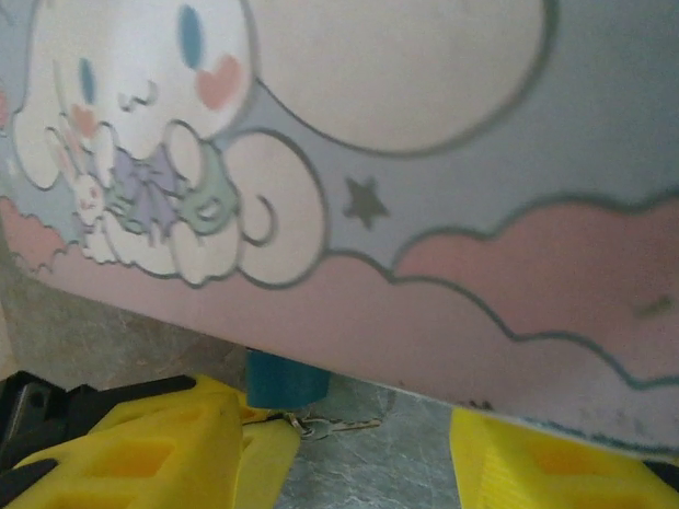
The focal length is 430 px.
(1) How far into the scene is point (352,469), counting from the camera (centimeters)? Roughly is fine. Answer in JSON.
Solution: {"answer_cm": 16}
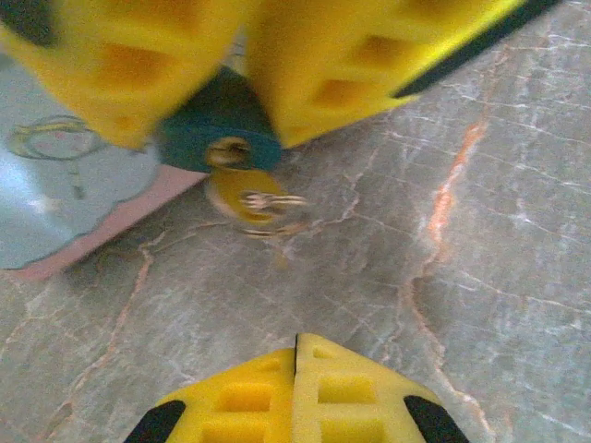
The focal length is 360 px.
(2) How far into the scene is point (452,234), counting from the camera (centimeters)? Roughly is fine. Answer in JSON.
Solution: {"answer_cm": 12}
